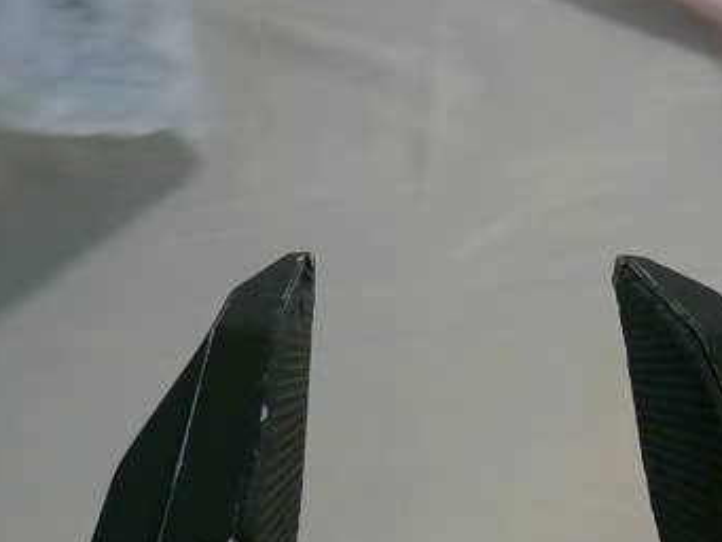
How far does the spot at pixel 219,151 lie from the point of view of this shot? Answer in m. 0.427 m.
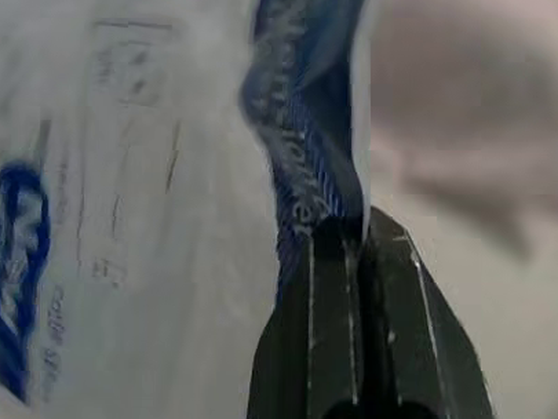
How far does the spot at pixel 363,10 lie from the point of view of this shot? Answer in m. 0.100 m.
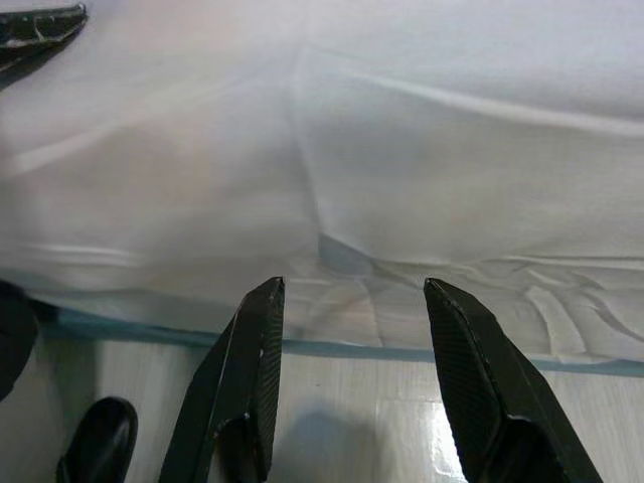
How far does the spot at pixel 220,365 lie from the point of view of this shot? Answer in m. 0.077 m.
